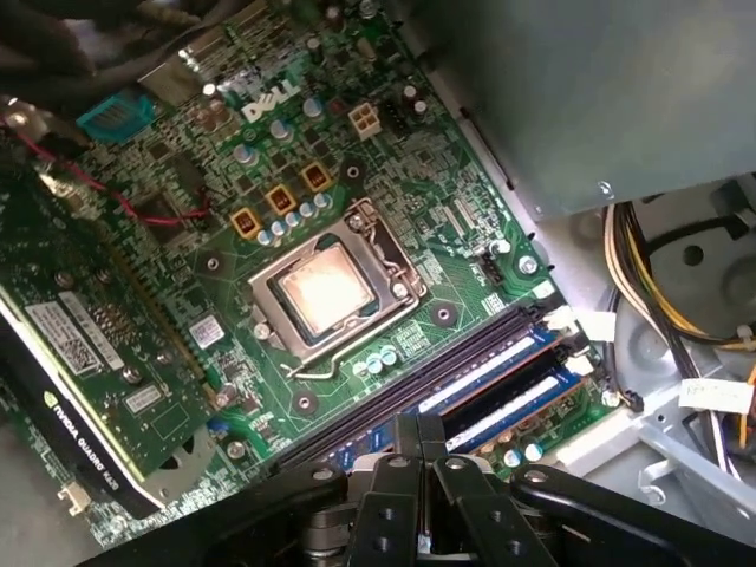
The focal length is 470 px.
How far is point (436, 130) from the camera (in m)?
0.206
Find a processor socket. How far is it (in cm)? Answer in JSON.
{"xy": [347, 282], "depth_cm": 20.5}
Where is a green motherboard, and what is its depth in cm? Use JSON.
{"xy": [326, 165], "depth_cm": 20.7}
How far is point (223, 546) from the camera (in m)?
0.083
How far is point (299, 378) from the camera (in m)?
0.212
